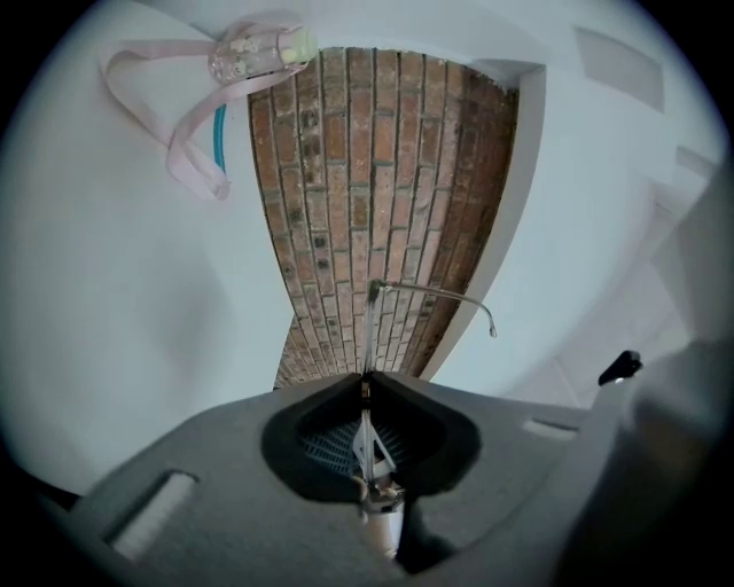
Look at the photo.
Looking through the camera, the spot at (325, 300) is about 0.66 m away.
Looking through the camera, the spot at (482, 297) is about 0.52 m away.
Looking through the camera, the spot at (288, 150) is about 0.33 m away.
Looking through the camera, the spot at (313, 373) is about 1.08 m away.
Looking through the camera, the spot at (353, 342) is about 0.86 m away.
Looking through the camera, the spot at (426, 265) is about 0.59 m away.
